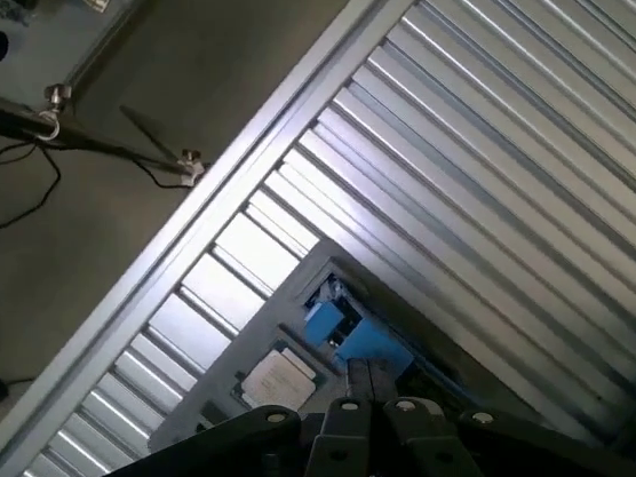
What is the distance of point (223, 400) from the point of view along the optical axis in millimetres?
330

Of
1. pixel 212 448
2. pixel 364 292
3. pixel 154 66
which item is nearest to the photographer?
pixel 212 448

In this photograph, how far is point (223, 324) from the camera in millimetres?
338

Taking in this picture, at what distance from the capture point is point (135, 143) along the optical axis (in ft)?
3.823

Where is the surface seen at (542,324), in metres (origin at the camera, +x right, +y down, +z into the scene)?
(0.167, 0.064, 0.328)

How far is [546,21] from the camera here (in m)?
0.325

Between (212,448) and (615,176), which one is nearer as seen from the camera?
(212,448)

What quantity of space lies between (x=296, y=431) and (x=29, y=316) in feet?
4.349

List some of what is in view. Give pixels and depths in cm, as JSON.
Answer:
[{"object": "small square chip", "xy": [275, 381], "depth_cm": 31.5}, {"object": "disk", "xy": [340, 326], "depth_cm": 17.7}]

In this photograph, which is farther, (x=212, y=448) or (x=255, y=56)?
(x=255, y=56)

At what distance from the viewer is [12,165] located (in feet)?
3.919

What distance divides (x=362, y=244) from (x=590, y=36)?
9.10 inches

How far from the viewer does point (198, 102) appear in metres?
1.155

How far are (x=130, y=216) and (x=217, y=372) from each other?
0.953 meters

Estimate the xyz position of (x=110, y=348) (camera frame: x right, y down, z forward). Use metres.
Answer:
(-0.155, 0.082, 0.340)

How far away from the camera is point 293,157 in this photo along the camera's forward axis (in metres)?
0.334

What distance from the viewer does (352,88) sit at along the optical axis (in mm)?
336

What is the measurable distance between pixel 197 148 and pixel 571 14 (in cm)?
97.2
